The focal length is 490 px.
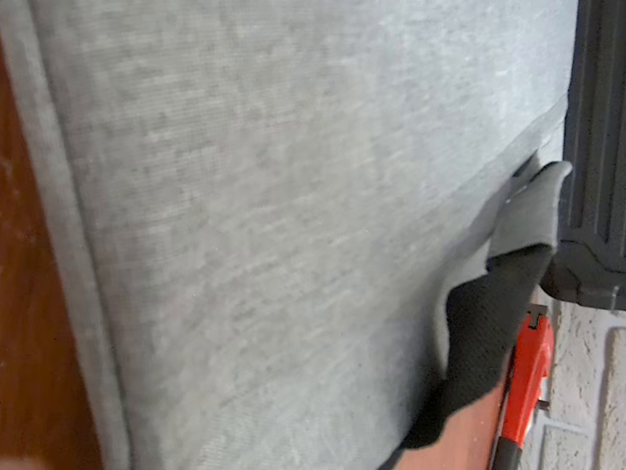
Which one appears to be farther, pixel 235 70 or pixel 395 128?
pixel 395 128

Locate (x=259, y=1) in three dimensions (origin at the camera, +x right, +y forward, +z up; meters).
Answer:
(-0.009, 0.080, 0.036)

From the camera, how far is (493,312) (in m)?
0.20

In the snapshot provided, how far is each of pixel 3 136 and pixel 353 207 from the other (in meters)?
0.08

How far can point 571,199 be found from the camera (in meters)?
0.47

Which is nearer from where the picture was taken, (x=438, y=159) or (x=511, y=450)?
(x=438, y=159)

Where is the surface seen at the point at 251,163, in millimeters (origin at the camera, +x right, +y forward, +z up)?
(-11, 86, 12)

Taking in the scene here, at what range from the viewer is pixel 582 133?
0.46m

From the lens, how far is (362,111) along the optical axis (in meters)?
0.11

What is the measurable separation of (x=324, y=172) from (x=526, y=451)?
643mm

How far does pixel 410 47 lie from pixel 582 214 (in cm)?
38.5

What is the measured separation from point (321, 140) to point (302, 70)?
0.57 inches

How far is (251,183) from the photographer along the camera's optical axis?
0.286ft

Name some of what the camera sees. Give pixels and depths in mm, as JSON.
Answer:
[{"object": "bag", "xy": [282, 86], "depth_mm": 88}]

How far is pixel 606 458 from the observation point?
0.62 m

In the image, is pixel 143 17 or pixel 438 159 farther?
pixel 438 159

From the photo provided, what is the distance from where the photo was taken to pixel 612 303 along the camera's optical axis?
0.47 m

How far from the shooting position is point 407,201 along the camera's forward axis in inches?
5.69
